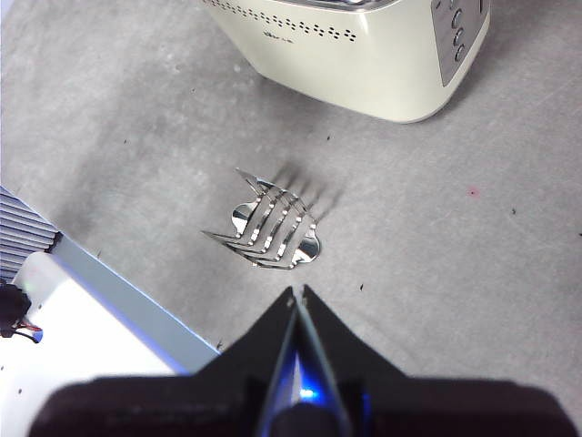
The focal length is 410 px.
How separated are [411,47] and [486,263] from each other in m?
0.188

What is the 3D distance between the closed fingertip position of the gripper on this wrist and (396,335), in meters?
0.266

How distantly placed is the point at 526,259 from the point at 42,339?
567 millimetres

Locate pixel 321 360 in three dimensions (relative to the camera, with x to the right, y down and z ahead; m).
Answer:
(0.005, 0.031, 0.087)

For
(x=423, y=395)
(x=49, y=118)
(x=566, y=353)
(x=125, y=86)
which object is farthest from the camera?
(x=49, y=118)

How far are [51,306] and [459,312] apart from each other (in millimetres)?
500

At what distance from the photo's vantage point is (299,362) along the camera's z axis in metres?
0.120

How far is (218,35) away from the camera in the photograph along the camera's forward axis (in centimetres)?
54.8

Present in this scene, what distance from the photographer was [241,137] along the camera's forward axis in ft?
1.605

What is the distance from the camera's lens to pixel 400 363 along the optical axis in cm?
35.6

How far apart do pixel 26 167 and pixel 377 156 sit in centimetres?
54.3

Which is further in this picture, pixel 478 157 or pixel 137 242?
pixel 137 242

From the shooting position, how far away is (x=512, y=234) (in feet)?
1.145

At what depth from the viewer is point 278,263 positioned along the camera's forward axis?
0.428 meters

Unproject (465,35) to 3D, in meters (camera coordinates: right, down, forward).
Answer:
(0.136, -0.148, 0.335)

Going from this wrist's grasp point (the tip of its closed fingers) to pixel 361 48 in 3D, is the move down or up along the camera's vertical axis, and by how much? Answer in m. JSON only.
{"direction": "up", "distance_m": 0.152}

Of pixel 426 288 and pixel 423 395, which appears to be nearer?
pixel 423 395

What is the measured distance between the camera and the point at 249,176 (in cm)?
45.5

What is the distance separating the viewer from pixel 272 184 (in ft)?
1.439

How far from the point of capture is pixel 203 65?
545 millimetres

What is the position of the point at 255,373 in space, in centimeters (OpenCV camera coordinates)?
(-0.8, 3.0, 7.9)

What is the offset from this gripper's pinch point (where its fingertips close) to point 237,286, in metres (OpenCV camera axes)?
(-0.066, 0.045, 0.316)

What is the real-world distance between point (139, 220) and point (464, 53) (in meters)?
0.405

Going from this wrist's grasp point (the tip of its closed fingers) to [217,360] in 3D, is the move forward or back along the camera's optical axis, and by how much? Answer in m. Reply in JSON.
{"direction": "back", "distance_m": 0.038}

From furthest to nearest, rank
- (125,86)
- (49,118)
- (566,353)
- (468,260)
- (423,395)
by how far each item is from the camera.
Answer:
(49,118), (125,86), (468,260), (566,353), (423,395)

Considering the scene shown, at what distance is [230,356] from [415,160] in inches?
13.74

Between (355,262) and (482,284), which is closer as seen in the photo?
(482,284)
